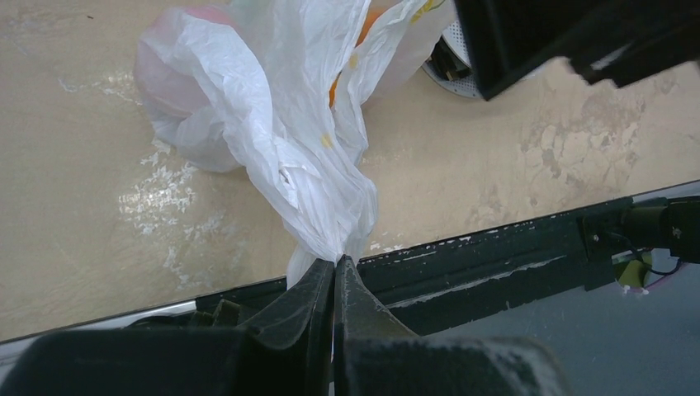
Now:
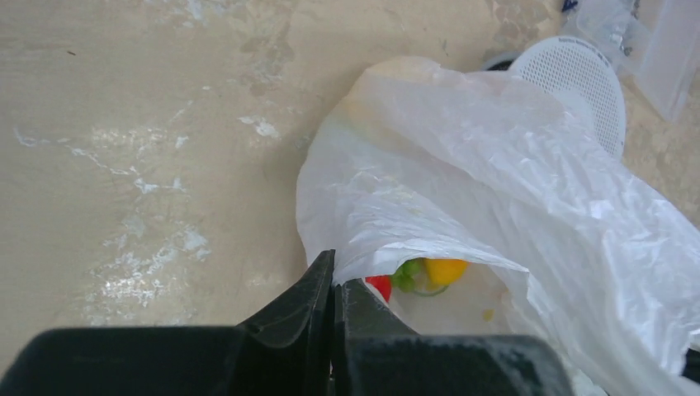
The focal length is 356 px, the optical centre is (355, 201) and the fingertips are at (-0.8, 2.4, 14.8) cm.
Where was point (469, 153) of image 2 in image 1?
out of view
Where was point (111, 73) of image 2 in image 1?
[122, 28]
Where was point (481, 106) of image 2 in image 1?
out of view
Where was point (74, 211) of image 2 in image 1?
[114, 139]
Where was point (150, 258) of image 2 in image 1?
[180, 170]
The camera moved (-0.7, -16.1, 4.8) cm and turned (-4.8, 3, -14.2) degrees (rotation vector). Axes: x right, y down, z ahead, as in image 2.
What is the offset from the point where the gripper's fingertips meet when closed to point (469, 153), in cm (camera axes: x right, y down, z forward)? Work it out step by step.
Same point in image 1: out of view, so can't triangulate
Depth by eye ≈ 20.4 cm
Right of the camera = (x − centre x) × depth ÷ focal length = (469 − 355) × 20.4 ÷ 356 = 6.5 cm
Down from the camera = (y − centre y) × depth ÷ focal length = (153 − 201) × 20.4 ÷ 356 = -2.8 cm
From the fingertips = (right, down, depth) − fingertips = (6.5, -2.8, 20.4) − (-0.8, 2.4, 14.8) = (7.3, -5.2, 5.6) cm
Between the fingers? no
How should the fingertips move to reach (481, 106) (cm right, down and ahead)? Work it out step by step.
Same point in image 1: out of view, so can't triangulate
Depth by eye ≈ 22.2 cm
Right of the camera = (x − centre x) × depth ÷ focal length = (481 − 355) × 22.2 ÷ 356 = 7.9 cm
Down from the camera = (y − centre y) × depth ÷ focal length = (106 − 201) × 22.2 ÷ 356 = -5.9 cm
From the fingertips = (right, down, depth) − fingertips = (7.9, -5.9, 22.2) − (-0.8, 2.4, 14.8) = (8.7, -8.3, 7.4) cm
Between the fingers? no
